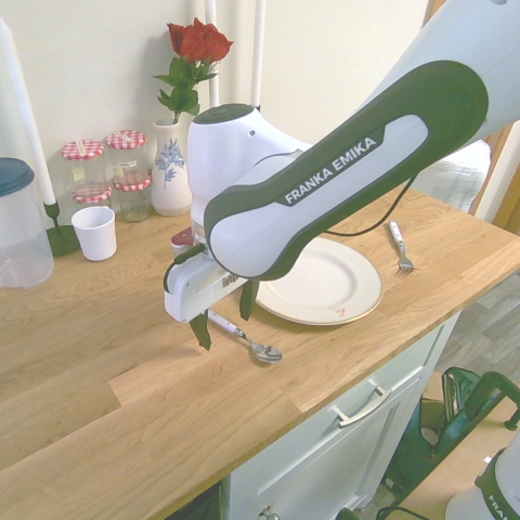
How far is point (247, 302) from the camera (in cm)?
67.0
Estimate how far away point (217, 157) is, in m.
0.46
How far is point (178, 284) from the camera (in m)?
0.53
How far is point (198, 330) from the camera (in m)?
0.63
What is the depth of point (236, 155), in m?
0.45
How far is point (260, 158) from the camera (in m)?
0.46
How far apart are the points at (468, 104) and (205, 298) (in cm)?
37.2
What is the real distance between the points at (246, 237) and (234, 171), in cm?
11.6
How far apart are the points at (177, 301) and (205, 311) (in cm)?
7.0
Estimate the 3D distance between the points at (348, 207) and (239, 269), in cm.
11.5
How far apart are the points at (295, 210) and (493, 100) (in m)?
0.15
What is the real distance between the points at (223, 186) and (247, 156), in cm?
4.2
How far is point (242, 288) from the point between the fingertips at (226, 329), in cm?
7.1
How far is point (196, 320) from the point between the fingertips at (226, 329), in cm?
8.8
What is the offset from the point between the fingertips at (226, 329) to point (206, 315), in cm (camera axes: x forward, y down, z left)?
-7.6, -3.2, 3.2
